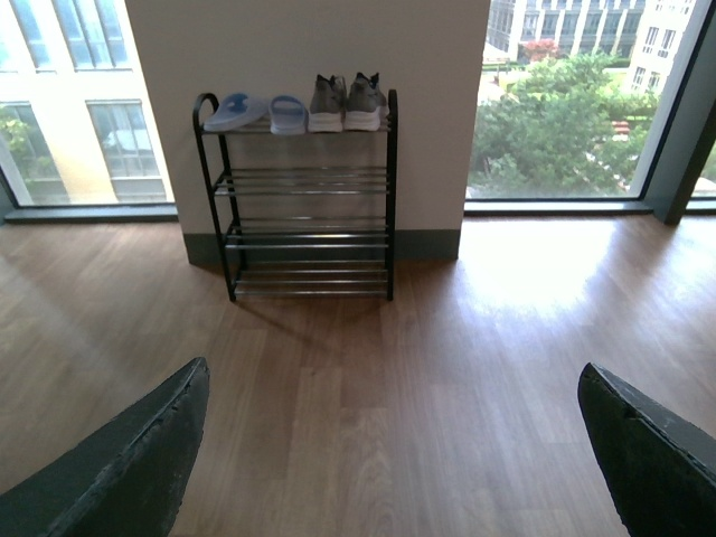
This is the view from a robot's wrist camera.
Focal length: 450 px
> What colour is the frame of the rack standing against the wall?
The rack's frame is black.
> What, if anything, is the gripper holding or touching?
The gripper isn't holding or touching anything.
> Tell me the distance from the camera to the pale blue slide at (234, 111). (in meters) Leave out the unit.
1.15
> How far away from the viewer does the spot at pixel (618, 413) sit in meters? Leave out the unit.
0.09
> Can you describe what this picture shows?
A black rack with a pair of light blue slippers and a pair of grey sneakers on its top shelf stands against a wall between large windows, with a wood-look floor in front and two dark gripper fingers at the lower edges.
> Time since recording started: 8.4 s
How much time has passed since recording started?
8.4 seconds have passed since recording started.
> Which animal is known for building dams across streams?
The beaver
